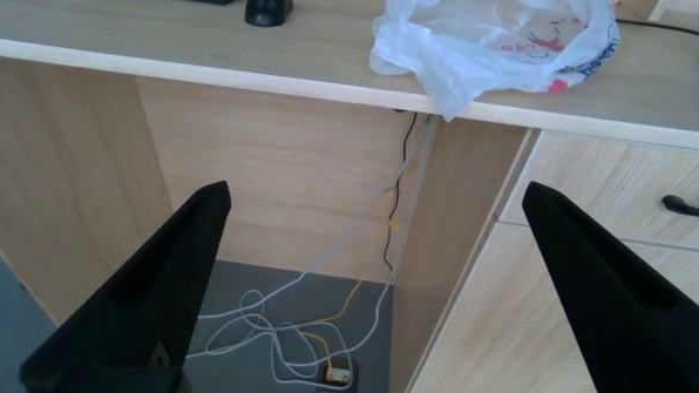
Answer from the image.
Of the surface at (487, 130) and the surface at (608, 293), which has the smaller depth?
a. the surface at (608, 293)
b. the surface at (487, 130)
a. the surface at (608, 293)
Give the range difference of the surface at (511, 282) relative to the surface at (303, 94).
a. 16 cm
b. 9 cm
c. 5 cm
a. 16 cm
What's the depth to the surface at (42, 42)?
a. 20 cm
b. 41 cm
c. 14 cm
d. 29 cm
b. 41 cm
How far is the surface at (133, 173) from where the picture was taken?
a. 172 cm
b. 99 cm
b. 99 cm
